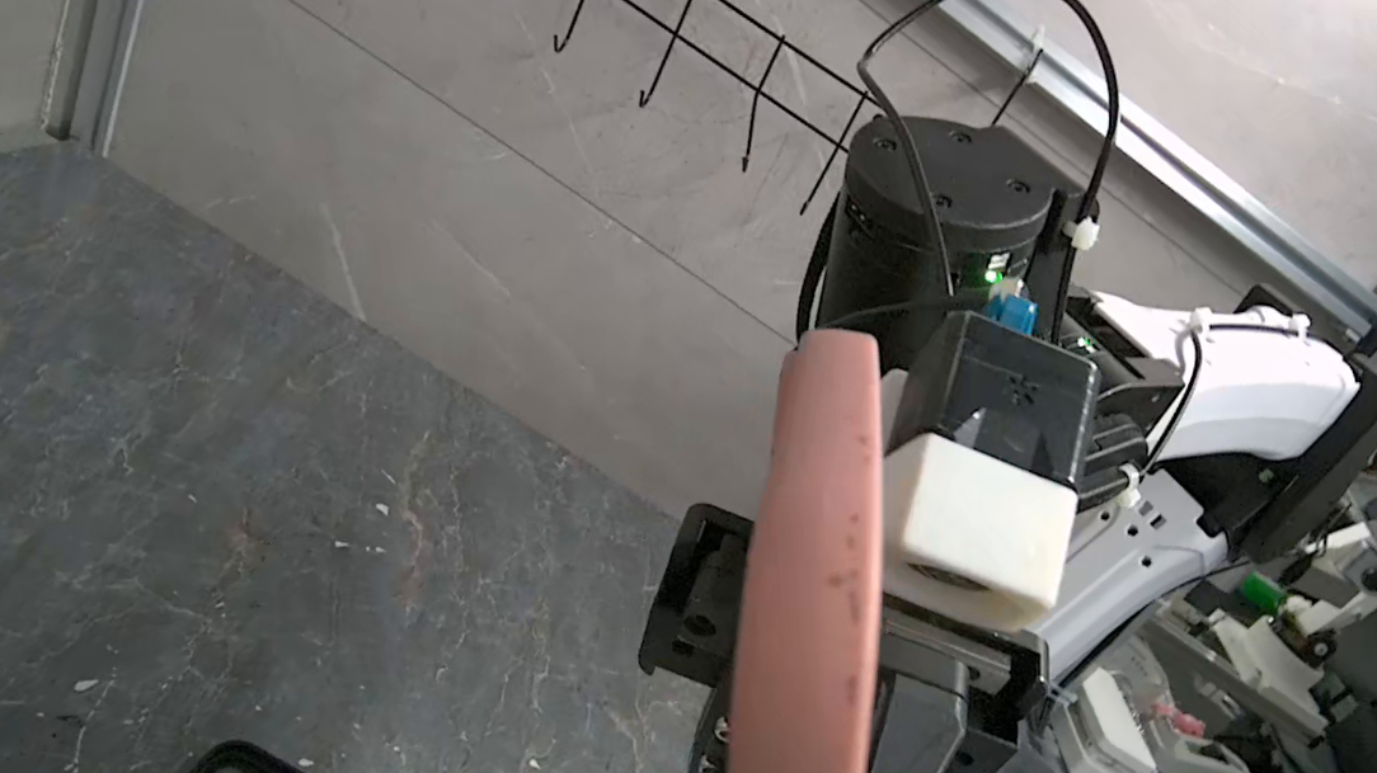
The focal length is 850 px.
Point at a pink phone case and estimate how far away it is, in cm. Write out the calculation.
Pixel: (807, 637)
Edge pixels: (729, 753), (865, 767)
Apparent size = √((865 − 729)² + (767 − 753)²) = 137 px
True size ≈ 1.1 cm
Depth = focal length × true size / apparent size = 850 × 1.1 / 137 = 6.8 cm
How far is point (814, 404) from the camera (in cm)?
8.4
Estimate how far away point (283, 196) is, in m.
0.77
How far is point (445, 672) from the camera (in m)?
0.53
